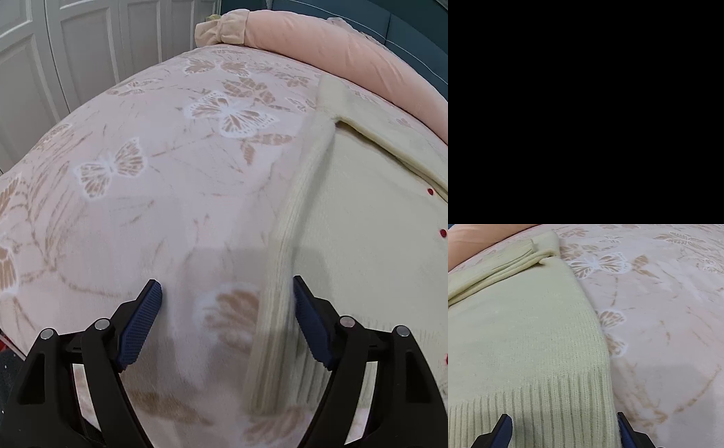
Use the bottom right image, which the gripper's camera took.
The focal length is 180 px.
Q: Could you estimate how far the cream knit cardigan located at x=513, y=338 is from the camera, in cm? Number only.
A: 17.1
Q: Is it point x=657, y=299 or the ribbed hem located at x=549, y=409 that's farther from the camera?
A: point x=657, y=299
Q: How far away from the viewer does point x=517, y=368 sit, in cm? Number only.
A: 14.3
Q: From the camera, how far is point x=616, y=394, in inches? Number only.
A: 5.0
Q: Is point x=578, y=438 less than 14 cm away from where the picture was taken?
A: Yes.
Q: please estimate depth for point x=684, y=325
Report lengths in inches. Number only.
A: 6.3
